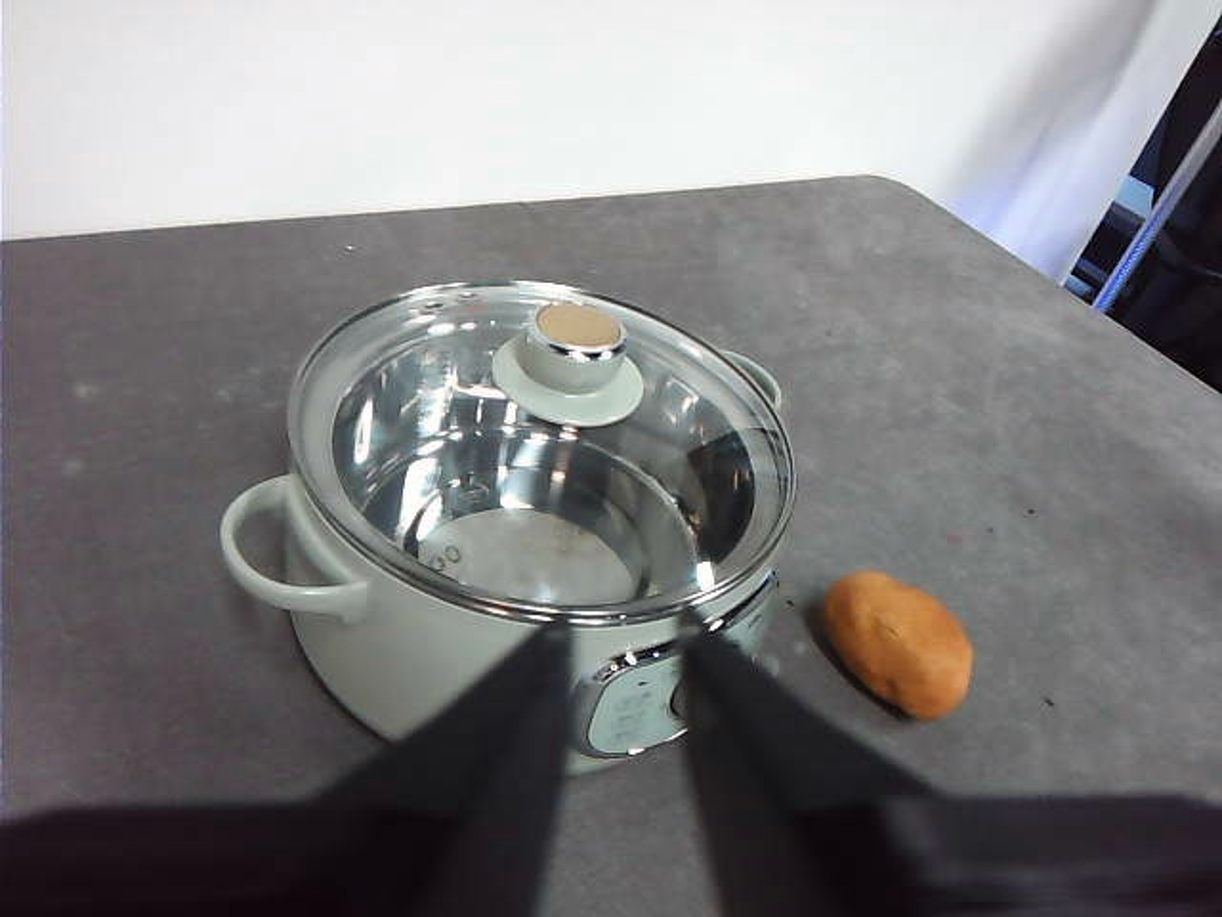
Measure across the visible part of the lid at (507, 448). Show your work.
Physical span ≈ 23.7 cm
Opposite edges: (291, 433), (792, 468)
Span in the image = √((792 - 291)² + (468 - 433)²) = 502 px
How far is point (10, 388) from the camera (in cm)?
55.4
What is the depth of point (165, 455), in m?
0.538
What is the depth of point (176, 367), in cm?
59.8
